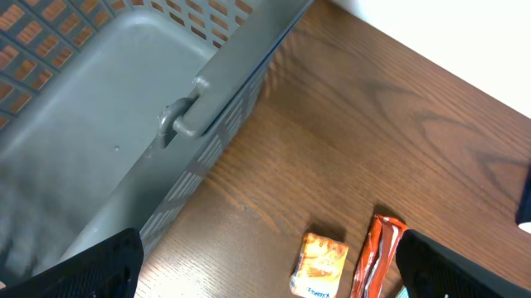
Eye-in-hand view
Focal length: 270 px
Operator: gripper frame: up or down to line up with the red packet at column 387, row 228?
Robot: down
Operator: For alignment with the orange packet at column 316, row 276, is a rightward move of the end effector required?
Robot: yes
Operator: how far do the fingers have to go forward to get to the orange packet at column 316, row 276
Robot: 15.1 cm
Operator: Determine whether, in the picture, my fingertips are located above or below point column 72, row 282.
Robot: above
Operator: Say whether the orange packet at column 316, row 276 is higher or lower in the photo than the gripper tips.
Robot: lower
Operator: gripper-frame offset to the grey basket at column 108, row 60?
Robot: 20.3 cm left, 2.4 cm up and 28.3 cm forward
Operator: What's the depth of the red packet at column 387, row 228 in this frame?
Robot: 34.7 cm
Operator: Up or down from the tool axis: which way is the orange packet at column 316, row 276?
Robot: down
